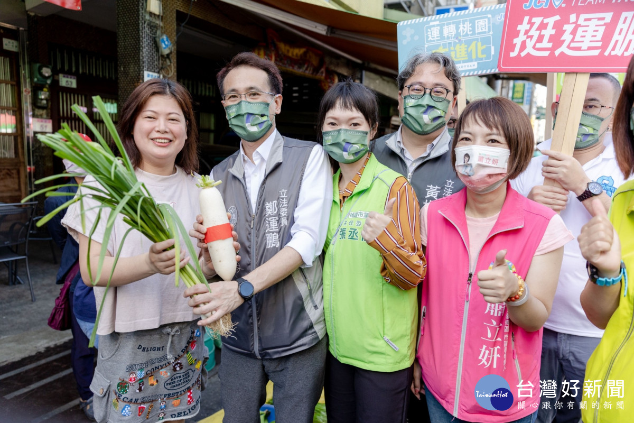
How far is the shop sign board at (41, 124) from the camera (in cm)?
687.1
